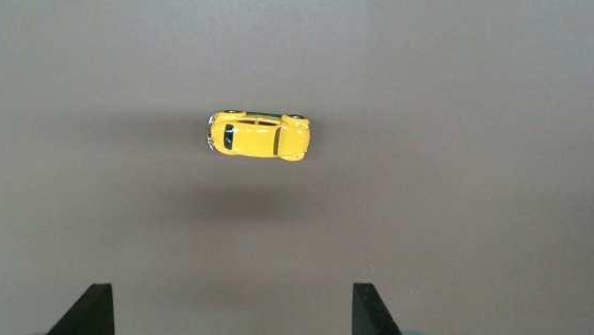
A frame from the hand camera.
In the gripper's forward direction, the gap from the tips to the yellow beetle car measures 258 mm.
